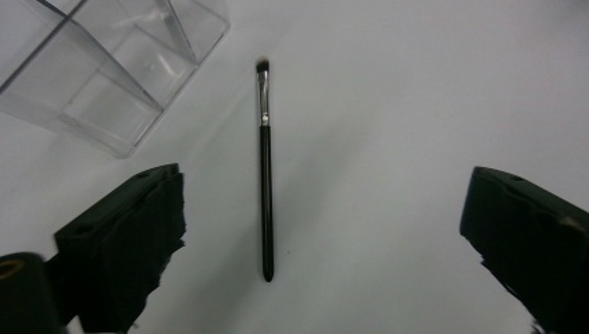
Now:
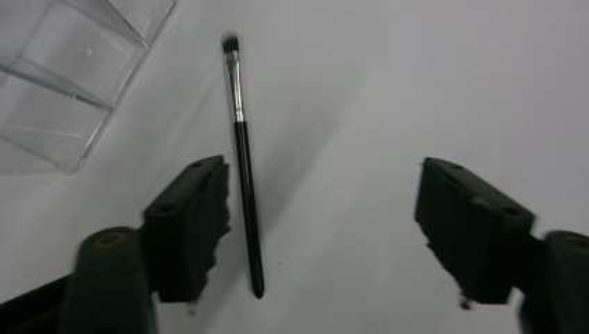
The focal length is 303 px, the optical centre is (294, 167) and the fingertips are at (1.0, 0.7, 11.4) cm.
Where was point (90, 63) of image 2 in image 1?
[152, 74]
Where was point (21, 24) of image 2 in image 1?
[108, 44]
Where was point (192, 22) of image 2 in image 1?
[234, 49]
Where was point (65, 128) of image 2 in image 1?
[124, 122]
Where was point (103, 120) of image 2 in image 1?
[155, 117]
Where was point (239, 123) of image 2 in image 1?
[264, 127]
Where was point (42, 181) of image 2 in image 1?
[98, 163]
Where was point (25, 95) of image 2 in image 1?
[100, 94]
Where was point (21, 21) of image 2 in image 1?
[108, 42]
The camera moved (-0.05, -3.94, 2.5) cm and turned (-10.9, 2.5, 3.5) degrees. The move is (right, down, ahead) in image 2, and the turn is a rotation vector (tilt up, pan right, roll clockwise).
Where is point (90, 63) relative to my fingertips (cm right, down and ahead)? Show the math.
Same point in image 1: (152, 74)
Lens distortion: small
Corrected for the turn = (152, 74) rotated by (10.9, -2.5, -3.5) degrees = (115, 14)
Shift in y = 14 − 63 = -49 px
Pixels from centre = 14 − 167 = -153 px
Depth = (focal length × move down − pixels from centre × move ahead) / shift = (303 × (-3.94) − (-153) × 2.5) / (-49) = (-1193.82 − (-382.5)) / (-49) = -811.32 / (-49) = 16.6 cm
Right of the camera = (x − centre x) × depth / focal length = (90 − 294) × 16.6 / 303 = -11.2 cm
Down from the camera = (y − centre y) × depth / focal length = (63 − 167) × 16.6 / 303 = -5.7 cm
Offset = (right, down, depth) − fingertips = (-11.2, -5.7, 16.6) − (1.0, 0.7, 11.4) = (-12.2, -6.4, 5.2) cm
If I closed now, would that point be between the fingertips? no
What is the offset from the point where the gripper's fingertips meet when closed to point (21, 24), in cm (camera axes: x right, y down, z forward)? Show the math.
Same point in image 1: (108, 44)
Lens distortion: small
Corrected for the turn = (108, 44) rotated by (10.9, -2.5, -3.5) degrees = (59, -21)
Shift in y = -21 − 24 = -45 px
Pixels from centre = -21 − 167 = -188 px
Depth = (focal length × move down − pixels from centre × move ahead) / shift = (303 × (-3.94) − (-188) × 2.5) / (-45) = (-1193.82 − (-470)) / (-45) = -723.82 / (-45) = 16.1 cm
Right of the camera = (x − centre x) × depth / focal length = (21 − 294) × 16.1 / 303 = -14.5 cm
Down from the camera = (y − centre y) × depth / focal length = (24 − 167) × 16.1 / 303 = -7.6 cm
Offset = (right, down, depth) − fingertips = (-14.5, -7.6, 16.1) − (1.0, 0.7, 11.4) = (-15.5, -8.3, 4.7) cm
If I closed now, would that point be between the fingertips? no
